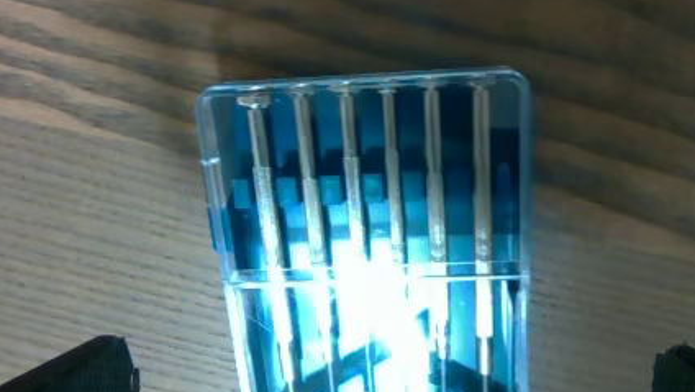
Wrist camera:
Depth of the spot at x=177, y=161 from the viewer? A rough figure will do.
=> Somewhere near 0.14 meters.
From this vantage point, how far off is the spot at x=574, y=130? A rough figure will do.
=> About 0.12 meters.
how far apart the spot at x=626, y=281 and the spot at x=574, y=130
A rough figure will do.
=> approx 0.04 meters
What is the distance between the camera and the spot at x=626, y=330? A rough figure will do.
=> Somewhere near 0.14 meters.
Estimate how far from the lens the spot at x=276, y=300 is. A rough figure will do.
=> Around 0.14 meters.
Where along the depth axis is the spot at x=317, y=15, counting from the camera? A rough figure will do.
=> 0.12 meters or so.
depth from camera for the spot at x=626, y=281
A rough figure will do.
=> It's 0.13 meters away.
